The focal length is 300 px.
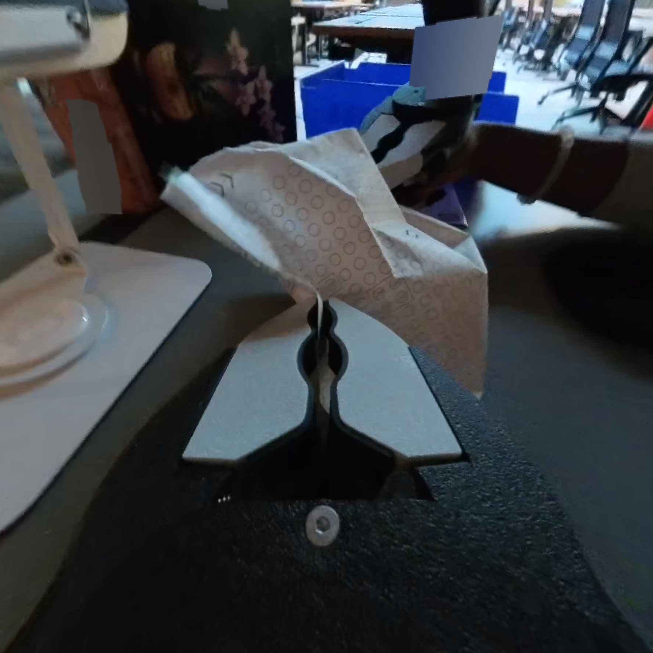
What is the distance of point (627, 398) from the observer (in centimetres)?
19.2

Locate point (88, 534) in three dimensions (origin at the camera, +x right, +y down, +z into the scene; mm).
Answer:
(-42, 37, 53)

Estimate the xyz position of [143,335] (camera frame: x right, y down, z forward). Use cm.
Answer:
(-13.5, 0.6, 21.7)

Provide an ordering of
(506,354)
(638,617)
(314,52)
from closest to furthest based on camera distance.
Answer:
(638,617) < (506,354) < (314,52)

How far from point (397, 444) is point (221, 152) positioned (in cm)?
12.9

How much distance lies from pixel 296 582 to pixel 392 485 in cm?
2.4

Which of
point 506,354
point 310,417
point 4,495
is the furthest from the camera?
point 506,354

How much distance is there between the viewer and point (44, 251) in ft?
0.947

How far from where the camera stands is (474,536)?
0.160 feet

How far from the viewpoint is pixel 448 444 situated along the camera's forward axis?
6.7 cm

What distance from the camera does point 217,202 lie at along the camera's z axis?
4.64 inches

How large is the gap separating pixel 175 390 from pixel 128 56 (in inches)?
12.31

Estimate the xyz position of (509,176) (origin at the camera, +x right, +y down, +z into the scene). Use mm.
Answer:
(195, -160, 314)

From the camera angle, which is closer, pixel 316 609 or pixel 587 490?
pixel 316 609

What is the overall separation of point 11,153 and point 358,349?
342.4 cm

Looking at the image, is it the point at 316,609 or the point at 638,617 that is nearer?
the point at 316,609

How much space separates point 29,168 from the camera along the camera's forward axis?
0.192 meters

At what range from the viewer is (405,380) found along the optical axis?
8.4 centimetres

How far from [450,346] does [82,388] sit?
8.81 inches

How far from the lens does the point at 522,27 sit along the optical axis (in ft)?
15.963

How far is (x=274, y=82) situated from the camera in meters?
0.384

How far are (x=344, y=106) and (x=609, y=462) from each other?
1.503ft

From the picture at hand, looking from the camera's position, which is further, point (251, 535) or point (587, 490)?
point (587, 490)
